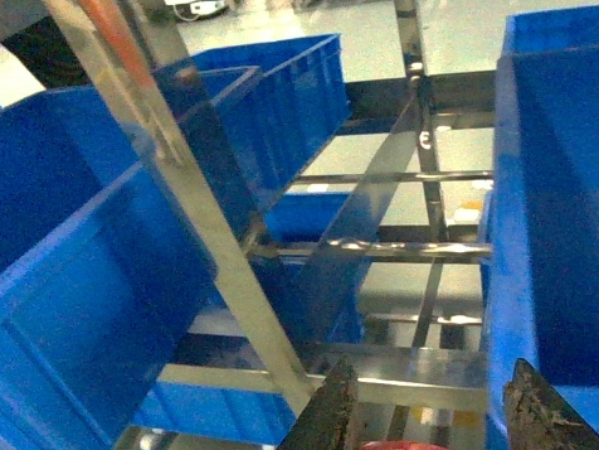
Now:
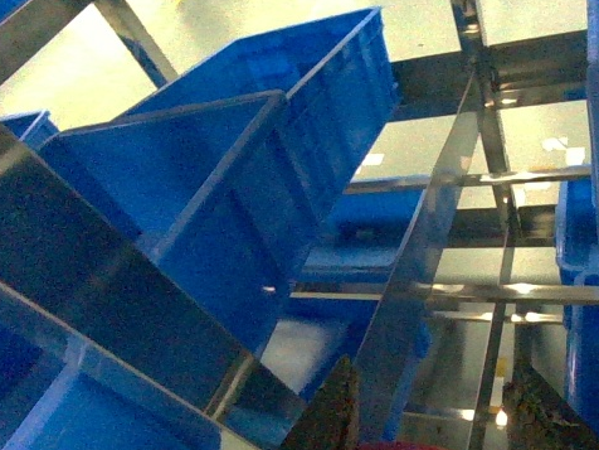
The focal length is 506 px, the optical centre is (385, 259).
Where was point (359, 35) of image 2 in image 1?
[320, 50]
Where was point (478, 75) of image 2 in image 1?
[419, 97]
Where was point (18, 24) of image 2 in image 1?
[4, 4]
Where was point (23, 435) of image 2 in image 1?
[47, 244]
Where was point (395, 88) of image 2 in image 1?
[347, 104]
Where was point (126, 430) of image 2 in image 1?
[117, 280]
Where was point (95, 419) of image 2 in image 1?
[97, 257]
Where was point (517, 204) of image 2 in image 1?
[447, 223]
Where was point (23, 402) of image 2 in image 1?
out of view
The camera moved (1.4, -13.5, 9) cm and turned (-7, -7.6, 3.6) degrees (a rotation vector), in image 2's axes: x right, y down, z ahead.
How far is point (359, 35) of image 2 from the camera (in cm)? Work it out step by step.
In image 1: (320, 50)
Lens distortion: small
With the camera's turn undone = (320, 50) rotated by (7, 7.6, -3.6) degrees = (370, -21)
Disparity in y = -21 - 35 = -56 px
Pixels from centre = -21 - 259 = -280 px
Depth = (focal length * move down - pixels from centre * move ahead) / disparity = (506 * (-13.5) - (-280) * 9) / (-56) = (-6831 - (-2520)) / (-56) = -4311 / (-56) = 77.0 cm
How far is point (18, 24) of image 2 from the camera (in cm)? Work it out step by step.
In image 1: (4, 4)
Lens distortion: small
With the camera's turn undone = (4, 4) rotated by (7, 7.6, -3.6) degrees = (64, -29)
Disparity in y = -29 - 24 = -53 px
Pixels from centre = -29 - 259 = -288 px
Depth = (focal length * move down - pixels from centre * move ahead) / disparity = (506 * (-13.5) - (-288) * 9) / (-53) = (-6831 - (-2592)) / (-53) = -4239 / (-53) = 80.0 cm
